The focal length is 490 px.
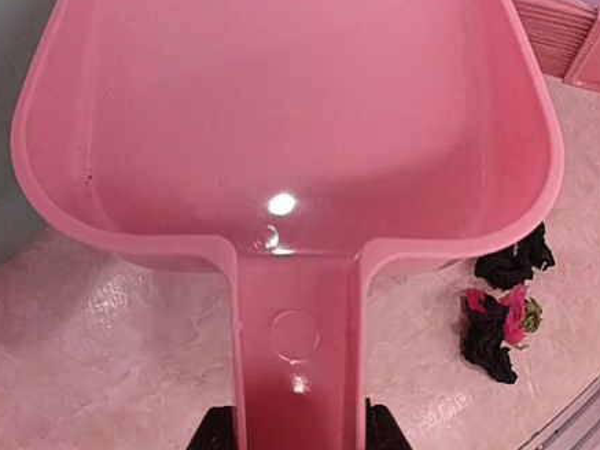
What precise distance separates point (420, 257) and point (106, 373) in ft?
0.943

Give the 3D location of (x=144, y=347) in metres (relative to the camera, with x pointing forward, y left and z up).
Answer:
(0.324, 0.109, -0.088)

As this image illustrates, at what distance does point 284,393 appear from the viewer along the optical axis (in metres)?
0.083

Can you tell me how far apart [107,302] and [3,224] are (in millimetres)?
101

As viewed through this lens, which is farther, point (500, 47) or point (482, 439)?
point (482, 439)

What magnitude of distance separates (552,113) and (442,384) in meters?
0.316

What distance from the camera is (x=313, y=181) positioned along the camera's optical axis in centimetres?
13.3

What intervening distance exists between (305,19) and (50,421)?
1.003 feet

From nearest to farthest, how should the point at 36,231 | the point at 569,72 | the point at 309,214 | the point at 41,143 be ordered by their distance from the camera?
1. the point at 41,143
2. the point at 309,214
3. the point at 569,72
4. the point at 36,231

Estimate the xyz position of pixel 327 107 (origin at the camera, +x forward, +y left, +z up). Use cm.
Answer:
(13.7, -0.8, 3.4)

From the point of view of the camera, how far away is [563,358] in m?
0.421

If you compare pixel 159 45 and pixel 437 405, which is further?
pixel 437 405

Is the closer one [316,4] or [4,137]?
[316,4]

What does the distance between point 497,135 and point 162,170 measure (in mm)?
97

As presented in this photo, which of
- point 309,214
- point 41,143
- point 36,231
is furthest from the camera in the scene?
point 36,231

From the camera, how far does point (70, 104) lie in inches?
4.88

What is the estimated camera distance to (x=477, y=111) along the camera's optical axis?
0.453 ft

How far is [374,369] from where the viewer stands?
1.203 ft

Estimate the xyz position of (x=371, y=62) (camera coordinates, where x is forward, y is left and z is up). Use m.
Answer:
(0.141, -0.022, 0.049)

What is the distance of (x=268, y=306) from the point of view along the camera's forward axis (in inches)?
3.42

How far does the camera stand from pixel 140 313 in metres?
0.331

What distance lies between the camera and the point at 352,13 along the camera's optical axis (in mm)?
144

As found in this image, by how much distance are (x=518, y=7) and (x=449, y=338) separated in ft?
0.928
